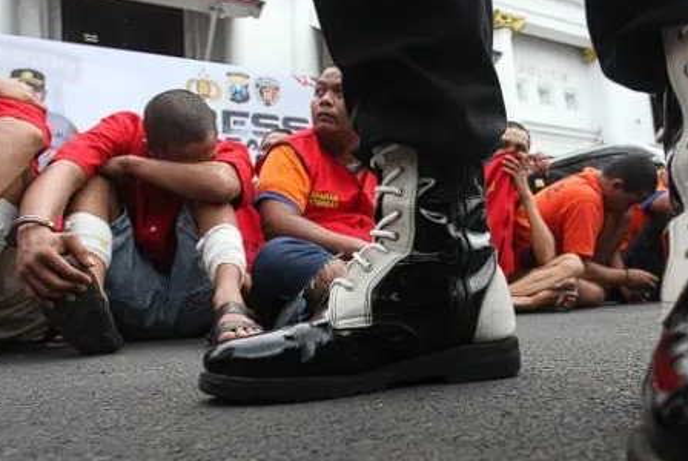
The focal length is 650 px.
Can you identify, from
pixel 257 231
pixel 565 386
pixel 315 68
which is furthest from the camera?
pixel 315 68

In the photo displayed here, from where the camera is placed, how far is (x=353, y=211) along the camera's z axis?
175 cm

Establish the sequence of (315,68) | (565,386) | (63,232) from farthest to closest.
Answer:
(315,68) > (63,232) > (565,386)

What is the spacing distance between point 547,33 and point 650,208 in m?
5.18

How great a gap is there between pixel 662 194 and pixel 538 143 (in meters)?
4.66

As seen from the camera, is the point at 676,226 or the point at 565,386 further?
the point at 565,386

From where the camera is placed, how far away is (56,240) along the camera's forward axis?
1.16 meters

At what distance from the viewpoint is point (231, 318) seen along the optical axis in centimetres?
118

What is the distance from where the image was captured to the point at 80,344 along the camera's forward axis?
1242mm

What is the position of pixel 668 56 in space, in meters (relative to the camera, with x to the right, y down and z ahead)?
(0.20, -0.11, 0.39)

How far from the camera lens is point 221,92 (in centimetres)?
371

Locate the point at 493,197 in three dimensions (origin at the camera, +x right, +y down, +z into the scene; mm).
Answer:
(506, -110, 2175)

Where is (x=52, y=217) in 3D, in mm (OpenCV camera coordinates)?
(-513, -19, 1235)

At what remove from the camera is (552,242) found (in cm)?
220

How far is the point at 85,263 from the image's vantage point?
1.16m

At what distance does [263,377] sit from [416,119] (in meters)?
0.25

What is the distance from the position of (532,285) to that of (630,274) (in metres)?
0.54

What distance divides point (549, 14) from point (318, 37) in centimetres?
308

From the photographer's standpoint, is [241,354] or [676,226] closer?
[676,226]

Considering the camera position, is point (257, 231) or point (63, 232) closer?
point (63, 232)

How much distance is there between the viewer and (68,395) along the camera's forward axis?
69 centimetres

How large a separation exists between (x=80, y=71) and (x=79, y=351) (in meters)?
2.43

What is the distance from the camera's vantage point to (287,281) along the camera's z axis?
1.40m
